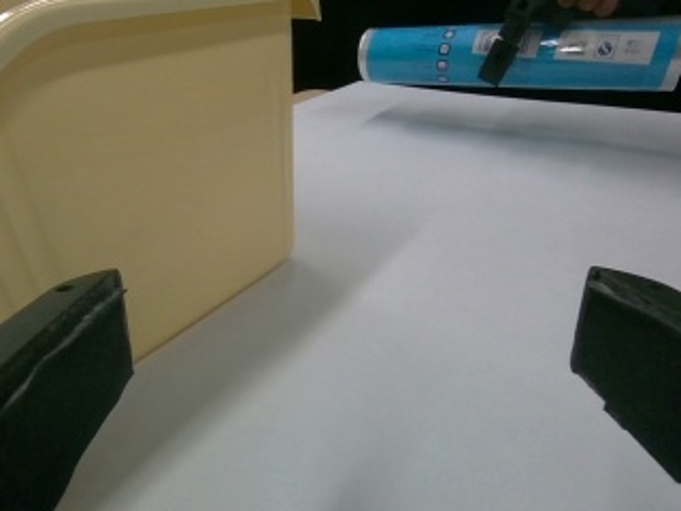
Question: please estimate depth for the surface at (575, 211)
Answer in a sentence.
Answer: The distance from the camera to the surface at (575, 211) is 35.8 centimetres.

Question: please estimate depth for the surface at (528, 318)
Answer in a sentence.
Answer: The distance from the camera to the surface at (528, 318) is 25.2 centimetres.

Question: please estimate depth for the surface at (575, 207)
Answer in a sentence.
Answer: The distance from the camera to the surface at (575, 207) is 36.4 centimetres.

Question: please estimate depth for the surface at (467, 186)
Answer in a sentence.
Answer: The distance from the camera to the surface at (467, 186) is 39.8 centimetres.

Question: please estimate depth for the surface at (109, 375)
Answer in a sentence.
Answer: The distance from the camera to the surface at (109, 375) is 8.3 centimetres.

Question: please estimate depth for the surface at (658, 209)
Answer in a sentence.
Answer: The distance from the camera to the surface at (658, 209) is 36.0 centimetres.

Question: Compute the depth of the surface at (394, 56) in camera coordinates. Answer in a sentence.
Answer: The depth of the surface at (394, 56) is 51.4 centimetres.

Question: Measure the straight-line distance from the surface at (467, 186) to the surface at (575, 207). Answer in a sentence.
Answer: The segment joining the surface at (467, 186) and the surface at (575, 207) has a length of 8.3 centimetres.

